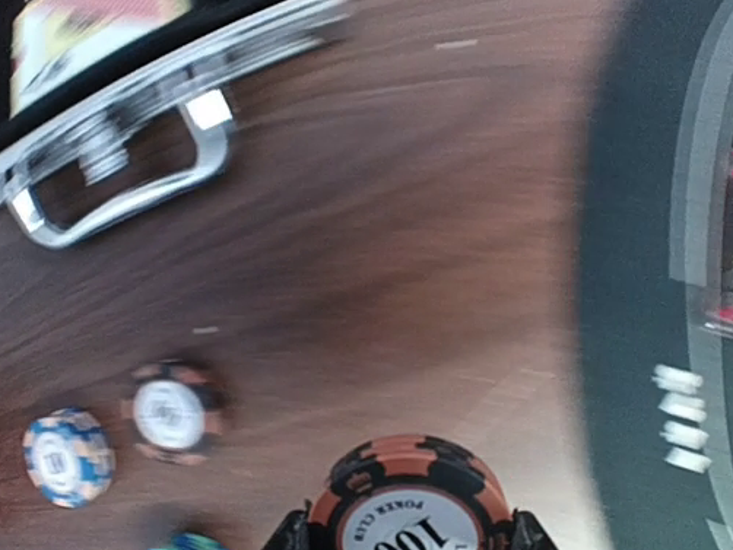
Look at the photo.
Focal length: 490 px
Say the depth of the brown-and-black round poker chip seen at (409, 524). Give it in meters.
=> The camera is 0.083 meters from the brown-and-black round poker chip seen at (409, 524).
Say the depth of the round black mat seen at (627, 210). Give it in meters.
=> The camera is 0.156 meters from the round black mat seen at (627, 210).
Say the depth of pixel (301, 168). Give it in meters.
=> The camera is 0.179 meters from pixel (301, 168).
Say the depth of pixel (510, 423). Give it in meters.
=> The camera is 0.161 meters from pixel (510, 423).
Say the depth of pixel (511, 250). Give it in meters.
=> The camera is 0.164 meters from pixel (511, 250).
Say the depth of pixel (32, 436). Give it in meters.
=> The camera is 0.177 meters from pixel (32, 436).
